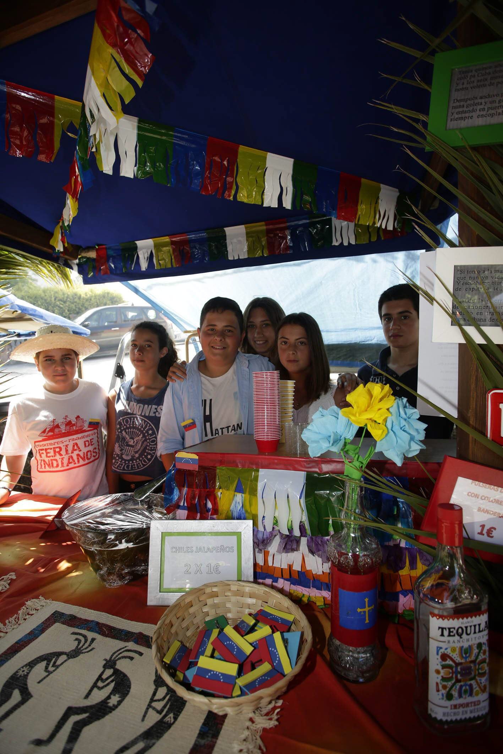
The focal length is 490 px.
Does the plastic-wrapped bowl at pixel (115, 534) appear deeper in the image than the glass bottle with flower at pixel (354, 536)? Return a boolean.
true
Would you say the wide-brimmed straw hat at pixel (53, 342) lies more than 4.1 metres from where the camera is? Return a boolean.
false
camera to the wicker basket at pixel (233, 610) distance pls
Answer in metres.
0.863 metres
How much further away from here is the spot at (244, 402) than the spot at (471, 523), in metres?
0.975 metres
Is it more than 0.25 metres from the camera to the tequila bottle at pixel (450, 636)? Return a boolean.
true
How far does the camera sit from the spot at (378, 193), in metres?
1.929 metres
